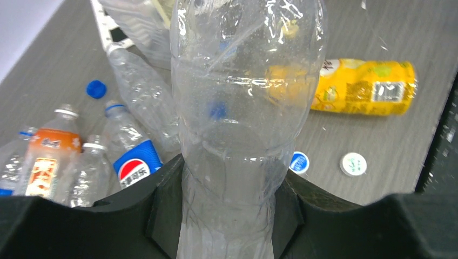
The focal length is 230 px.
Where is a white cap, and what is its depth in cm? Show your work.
Location: (354, 164)
Edges: (339, 164), (366, 164)
Size in pixels = 366 - 339 = 27 px
True size ≈ 3.3 cm
Depth = focal length × true size / size in pixels = 230 × 3.3 / 27 = 28.1 cm
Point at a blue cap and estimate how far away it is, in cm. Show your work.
Location: (96, 89)
Edges: (92, 97), (100, 81)
Size in pixels = √((100 - 92)² + (97 - 81)²) = 18 px
True size ≈ 3.1 cm
Depth = focal length × true size / size in pixels = 230 × 3.1 / 18 = 39.6 cm
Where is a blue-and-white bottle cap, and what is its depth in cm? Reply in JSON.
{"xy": [300, 164], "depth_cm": 30.8}
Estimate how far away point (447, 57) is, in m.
0.33
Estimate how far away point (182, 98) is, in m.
0.08
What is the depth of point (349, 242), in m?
0.05
